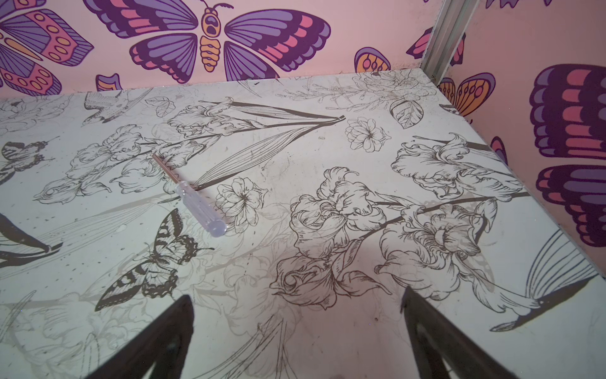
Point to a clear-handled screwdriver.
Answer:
(196,202)

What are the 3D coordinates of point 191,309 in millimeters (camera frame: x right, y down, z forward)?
(-47, 52, 95)

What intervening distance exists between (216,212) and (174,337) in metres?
0.142

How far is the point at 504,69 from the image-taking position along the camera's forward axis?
0.940 feet

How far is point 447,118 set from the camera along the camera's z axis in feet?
0.955

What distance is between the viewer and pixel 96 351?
150mm

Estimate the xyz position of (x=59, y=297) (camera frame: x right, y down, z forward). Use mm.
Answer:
(-192, 86, 172)

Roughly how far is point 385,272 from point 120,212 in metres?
0.261

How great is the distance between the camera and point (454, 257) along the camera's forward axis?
0.181 m

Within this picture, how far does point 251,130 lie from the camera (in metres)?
0.291

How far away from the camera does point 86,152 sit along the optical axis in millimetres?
276

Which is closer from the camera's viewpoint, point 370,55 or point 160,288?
point 160,288

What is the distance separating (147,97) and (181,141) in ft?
0.467

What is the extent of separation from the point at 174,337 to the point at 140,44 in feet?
1.468

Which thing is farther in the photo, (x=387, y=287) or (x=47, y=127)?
(x=47, y=127)

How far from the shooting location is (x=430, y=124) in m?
0.284

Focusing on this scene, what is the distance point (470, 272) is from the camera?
0.173 metres

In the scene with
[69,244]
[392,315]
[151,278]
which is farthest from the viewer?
[69,244]
